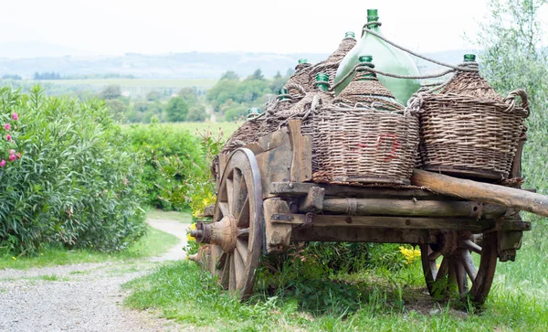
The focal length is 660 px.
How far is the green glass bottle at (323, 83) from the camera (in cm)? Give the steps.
Edge pixels: (322, 72), (322, 91)
Actual span ≈ 14.5 cm
Apparent span = 91 − 72 = 19 px
Depth = focal length × actual span / apparent span = 660 × 14.5 / 19 = 503.7 cm
